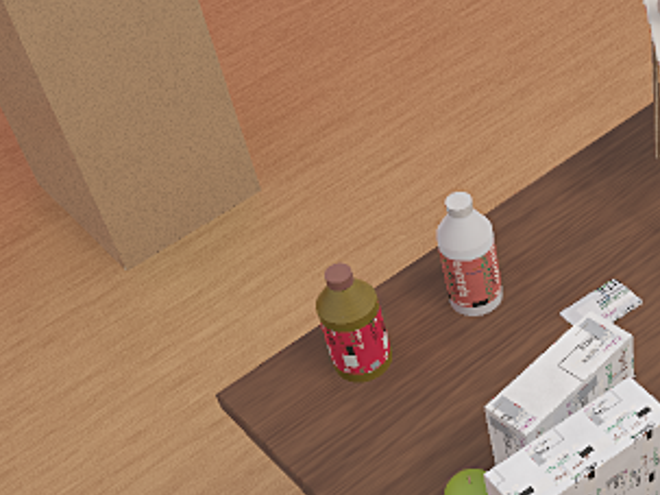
Operator: What's the depth of pixel (x=462, y=456) in this frame? Tell me briefly.
Robot: Pixel (x=462, y=456) sits about 143 centimetres away.
Operator: What's the depth of pixel (x=447, y=236) in this frame? Tell me briefly.
Robot: Pixel (x=447, y=236) sits about 150 centimetres away.
Operator: What's the depth of the card near (x=604, y=304) in this frame? Tell me briefly.
Robot: The card near (x=604, y=304) sits about 154 centimetres away.
Operator: What's the depth of the bottle near (x=469, y=258) in this frame? Tell me briefly.
Robot: The bottle near (x=469, y=258) sits about 150 centimetres away.
Operator: What's the depth of pixel (x=486, y=236) in this frame? Tell me briefly.
Robot: Pixel (x=486, y=236) sits about 150 centimetres away.
Operator: What's the depth of pixel (x=656, y=77) in this frame? Tell me briefly.
Robot: Pixel (x=656, y=77) sits about 161 centimetres away.
